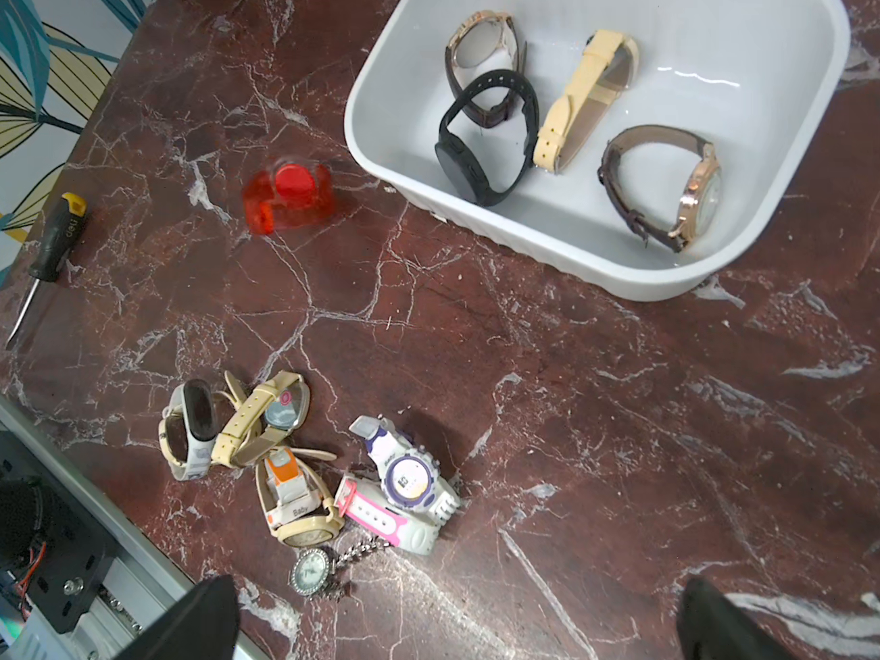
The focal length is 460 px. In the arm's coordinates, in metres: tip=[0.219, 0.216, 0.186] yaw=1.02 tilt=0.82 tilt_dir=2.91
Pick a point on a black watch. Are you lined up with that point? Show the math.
Black watch: at (466, 174)
Where the gripper would land if it went straight down: (549, 537)
Offset right in the picture ≈ -0.034 m
Offset up in the picture ≈ 0.195 m
Picture right, in the arm's axes = (cos(yaw), sin(yaw)) = (cos(1.02), sin(1.02)) = (0.523, 0.852)
Picture up, in the arm's axes = (-sin(yaw), cos(yaw)) = (-0.852, 0.523)
Move = offset right × picture right + offset up × picture up = -0.034 × (0.523, 0.852) + 0.195 × (-0.852, 0.523) = (-0.184, 0.073) m
Target = tip + move = (0.219, 0.216) + (-0.184, 0.073) = (0.035, 0.289) m
Distance to move = √((-0.184)² + 0.073²) = 0.198 m
Lined up (within 0.02 m)? 0.198 ≥ 0.02, so no
